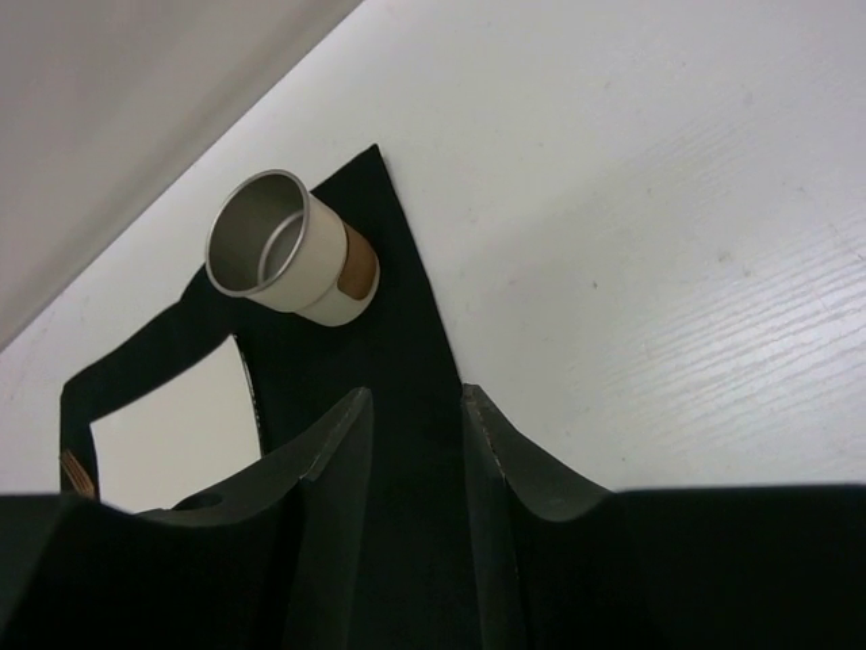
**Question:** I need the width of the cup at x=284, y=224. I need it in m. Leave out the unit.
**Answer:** 0.067

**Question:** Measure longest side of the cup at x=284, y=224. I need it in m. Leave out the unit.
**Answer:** 0.104

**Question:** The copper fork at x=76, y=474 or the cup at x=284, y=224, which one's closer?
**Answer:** cup

